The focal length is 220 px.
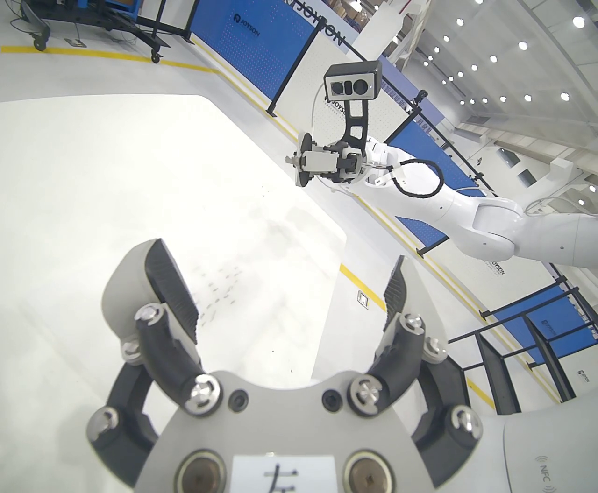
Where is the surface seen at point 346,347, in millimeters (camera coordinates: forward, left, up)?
(1477, -375, -671)

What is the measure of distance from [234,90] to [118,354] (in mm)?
3279

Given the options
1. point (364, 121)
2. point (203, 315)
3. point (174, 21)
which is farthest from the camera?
point (174, 21)

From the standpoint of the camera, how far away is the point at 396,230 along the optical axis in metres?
3.279

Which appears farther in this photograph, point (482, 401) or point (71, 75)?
point (482, 401)

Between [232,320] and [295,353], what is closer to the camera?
[232,320]

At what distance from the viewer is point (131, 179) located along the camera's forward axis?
327mm

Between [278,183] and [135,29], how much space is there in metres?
2.483

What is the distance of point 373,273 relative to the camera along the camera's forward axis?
2.257 metres

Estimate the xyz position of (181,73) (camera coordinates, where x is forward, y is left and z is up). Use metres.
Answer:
(2.123, 1.080, 1.734)

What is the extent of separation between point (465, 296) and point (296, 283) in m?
4.227

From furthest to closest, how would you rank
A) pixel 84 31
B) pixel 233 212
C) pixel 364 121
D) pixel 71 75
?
pixel 84 31, pixel 71 75, pixel 233 212, pixel 364 121

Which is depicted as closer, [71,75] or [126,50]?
[71,75]

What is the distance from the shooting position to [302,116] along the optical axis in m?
2.930

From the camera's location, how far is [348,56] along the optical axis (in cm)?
241.5

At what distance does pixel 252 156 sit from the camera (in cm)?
59.9

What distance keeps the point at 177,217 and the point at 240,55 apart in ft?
11.077

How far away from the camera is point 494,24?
11.245ft

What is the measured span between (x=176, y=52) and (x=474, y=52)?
230.87 inches

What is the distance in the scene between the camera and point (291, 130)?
3064 millimetres

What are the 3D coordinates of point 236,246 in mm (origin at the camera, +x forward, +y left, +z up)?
(385, 92, 1)

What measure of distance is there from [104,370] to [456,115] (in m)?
7.764

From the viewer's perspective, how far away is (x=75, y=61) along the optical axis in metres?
1.345
